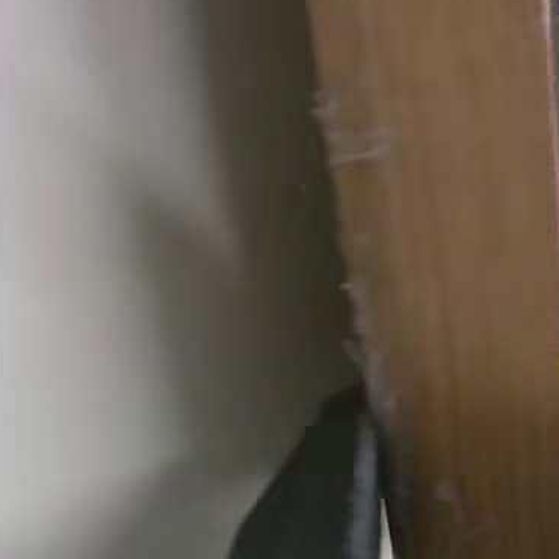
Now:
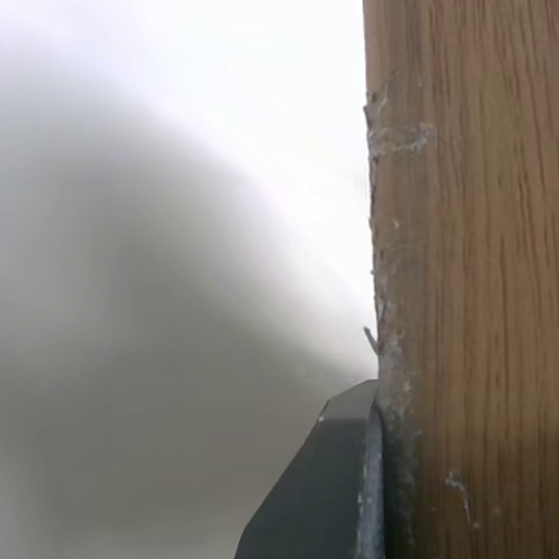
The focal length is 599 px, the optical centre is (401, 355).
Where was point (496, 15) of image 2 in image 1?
moved
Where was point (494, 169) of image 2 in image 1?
moved
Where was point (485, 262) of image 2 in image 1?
moved
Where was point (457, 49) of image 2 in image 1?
moved
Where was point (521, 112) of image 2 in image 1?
moved
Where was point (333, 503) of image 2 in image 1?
on the gripper
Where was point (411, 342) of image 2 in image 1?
moved
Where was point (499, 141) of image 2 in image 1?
moved
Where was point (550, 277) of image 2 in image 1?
moved
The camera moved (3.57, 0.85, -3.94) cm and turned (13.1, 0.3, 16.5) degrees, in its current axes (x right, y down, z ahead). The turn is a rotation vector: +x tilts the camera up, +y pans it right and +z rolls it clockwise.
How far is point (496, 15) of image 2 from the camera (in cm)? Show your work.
Same point in image 1: it moved, so can't triangulate
Estimated depth ≈ 7.3 cm
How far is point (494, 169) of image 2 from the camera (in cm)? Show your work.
Same point in image 1: it moved, so can't triangulate
Estimated depth ≈ 7.3 cm
